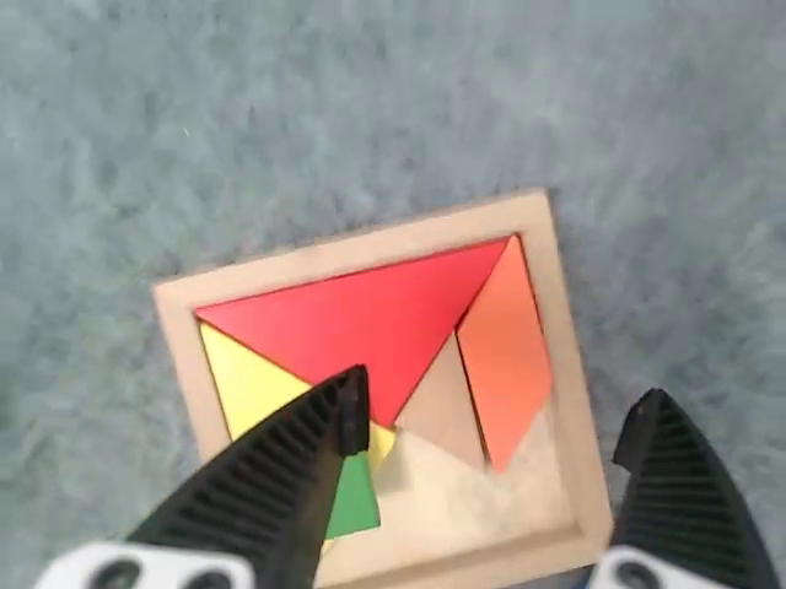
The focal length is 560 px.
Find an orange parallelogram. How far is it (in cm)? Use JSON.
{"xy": [505, 356], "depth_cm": 17.1}
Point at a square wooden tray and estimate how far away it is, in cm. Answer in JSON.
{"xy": [370, 242], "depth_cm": 16.5}
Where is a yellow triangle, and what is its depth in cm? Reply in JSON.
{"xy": [253, 382], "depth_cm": 16.8}
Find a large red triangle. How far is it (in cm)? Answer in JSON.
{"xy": [370, 320], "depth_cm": 16.7}
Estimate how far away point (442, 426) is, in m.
0.17
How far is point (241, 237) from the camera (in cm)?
17.0
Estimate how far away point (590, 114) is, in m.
0.17
